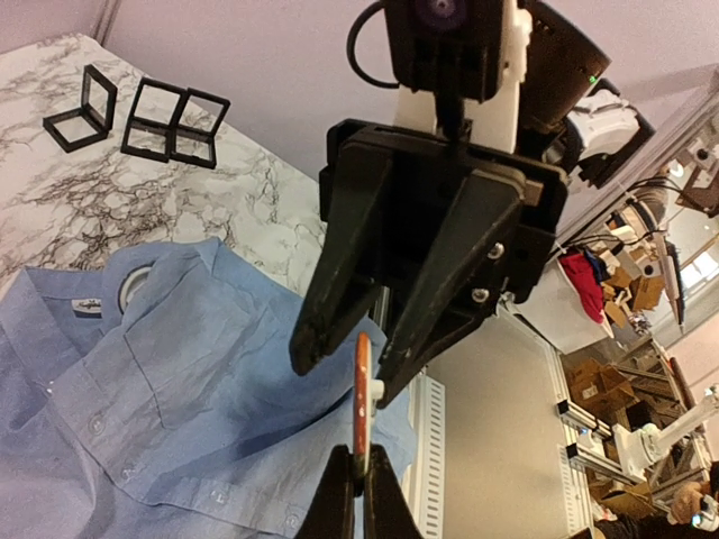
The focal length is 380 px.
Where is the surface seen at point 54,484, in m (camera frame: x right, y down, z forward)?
(-0.166, 0.121, 0.141)

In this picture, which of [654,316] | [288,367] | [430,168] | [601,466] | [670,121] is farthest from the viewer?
[654,316]

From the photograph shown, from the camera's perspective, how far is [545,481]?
539mm

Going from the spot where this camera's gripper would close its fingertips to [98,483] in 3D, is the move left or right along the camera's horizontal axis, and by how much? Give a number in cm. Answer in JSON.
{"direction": "left", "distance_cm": 14.3}

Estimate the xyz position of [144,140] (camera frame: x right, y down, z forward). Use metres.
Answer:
(-0.291, -0.170, 0.453)

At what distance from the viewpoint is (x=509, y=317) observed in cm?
83.1

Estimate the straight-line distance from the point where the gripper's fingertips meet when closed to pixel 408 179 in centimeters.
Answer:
9.9

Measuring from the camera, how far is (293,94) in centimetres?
63.0

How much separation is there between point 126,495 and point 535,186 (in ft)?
1.03

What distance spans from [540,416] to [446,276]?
0.71 metres

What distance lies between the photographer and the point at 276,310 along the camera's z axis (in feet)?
1.37

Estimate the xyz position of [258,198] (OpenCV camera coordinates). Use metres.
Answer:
(-0.140, -0.096, 0.534)

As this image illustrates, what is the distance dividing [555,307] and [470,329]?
2.629 feet

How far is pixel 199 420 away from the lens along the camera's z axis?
11.43 inches

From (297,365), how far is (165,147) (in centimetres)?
47.6

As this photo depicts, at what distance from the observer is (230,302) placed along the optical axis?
0.962 ft

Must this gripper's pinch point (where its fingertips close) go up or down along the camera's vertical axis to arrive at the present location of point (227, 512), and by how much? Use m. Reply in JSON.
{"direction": "down", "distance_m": 0.120}

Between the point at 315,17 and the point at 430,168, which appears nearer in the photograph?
the point at 430,168

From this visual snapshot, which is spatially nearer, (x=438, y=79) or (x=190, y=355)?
(x=438, y=79)

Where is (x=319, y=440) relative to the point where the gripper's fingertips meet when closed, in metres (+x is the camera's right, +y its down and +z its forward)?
(-0.032, 0.098, 0.212)

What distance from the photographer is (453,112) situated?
0.461 feet

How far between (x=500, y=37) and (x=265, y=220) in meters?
0.45

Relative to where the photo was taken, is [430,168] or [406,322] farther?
[430,168]

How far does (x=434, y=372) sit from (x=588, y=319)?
0.52 metres

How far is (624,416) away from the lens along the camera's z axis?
96.30 inches

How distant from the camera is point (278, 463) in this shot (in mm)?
266

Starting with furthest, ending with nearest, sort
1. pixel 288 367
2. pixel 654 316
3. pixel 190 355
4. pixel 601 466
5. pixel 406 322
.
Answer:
1. pixel 654 316
2. pixel 601 466
3. pixel 288 367
4. pixel 190 355
5. pixel 406 322
